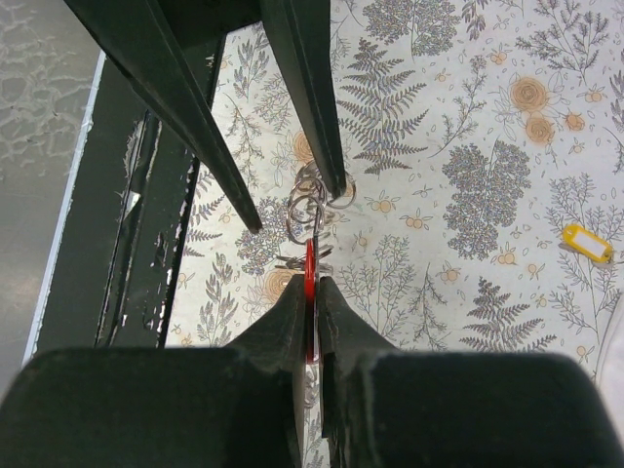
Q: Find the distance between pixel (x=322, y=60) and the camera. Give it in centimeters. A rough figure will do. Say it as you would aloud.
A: Eleven centimetres
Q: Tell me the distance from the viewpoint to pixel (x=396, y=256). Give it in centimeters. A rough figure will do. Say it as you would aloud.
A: Thirty-eight centimetres
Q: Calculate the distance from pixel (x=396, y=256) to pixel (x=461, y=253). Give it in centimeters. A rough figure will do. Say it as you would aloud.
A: Six centimetres
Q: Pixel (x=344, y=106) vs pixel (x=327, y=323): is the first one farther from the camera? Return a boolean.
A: True
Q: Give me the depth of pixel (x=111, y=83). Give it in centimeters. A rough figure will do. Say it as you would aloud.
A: Forty-one centimetres
